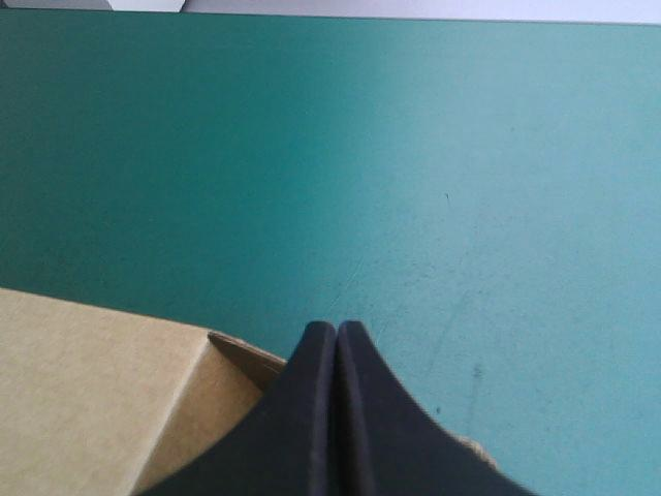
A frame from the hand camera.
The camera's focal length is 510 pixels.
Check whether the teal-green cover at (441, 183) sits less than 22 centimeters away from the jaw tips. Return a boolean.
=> false
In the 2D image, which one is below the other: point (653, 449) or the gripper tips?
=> point (653, 449)
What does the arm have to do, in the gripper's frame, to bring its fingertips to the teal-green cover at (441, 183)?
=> right 9.7 centimeters, down 5.2 centimeters, forward 33.0 centimeters
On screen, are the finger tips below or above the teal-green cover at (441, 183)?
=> below
